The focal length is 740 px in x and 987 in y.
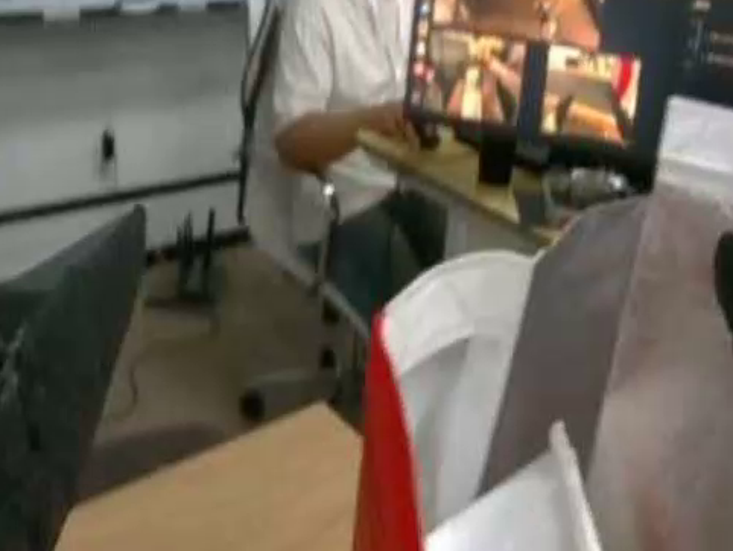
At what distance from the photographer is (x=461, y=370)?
32.3 centimetres

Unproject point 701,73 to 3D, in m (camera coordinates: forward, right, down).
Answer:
(1.267, 0.581, -0.262)

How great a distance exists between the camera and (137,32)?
9.440 ft

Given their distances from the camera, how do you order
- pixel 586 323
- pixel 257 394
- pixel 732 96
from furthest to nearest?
1. pixel 257 394
2. pixel 732 96
3. pixel 586 323

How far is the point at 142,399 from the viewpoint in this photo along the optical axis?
2.42 m

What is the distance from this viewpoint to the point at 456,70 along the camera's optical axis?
1.32 m

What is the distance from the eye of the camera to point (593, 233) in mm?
365

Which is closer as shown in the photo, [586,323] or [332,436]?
[586,323]

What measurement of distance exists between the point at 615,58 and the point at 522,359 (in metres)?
1.05

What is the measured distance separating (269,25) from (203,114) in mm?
1212

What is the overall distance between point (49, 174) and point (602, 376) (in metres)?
2.77

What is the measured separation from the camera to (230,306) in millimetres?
2993

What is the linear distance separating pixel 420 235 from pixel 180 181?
1.49 m

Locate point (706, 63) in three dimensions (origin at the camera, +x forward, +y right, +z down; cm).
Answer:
(126.6, 58.9, -27.6)

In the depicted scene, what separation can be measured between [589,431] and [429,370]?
153mm

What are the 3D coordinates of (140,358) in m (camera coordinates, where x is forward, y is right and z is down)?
(2.605, -0.794, 0.218)

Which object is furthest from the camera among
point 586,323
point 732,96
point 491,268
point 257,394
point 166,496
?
point 257,394

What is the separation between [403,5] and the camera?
207.7 cm

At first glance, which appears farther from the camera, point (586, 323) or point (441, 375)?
point (586, 323)

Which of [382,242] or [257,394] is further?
[257,394]

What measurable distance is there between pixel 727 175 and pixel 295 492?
1.475ft

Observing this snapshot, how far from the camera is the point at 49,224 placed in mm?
2822

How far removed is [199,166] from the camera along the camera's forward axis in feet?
10.46
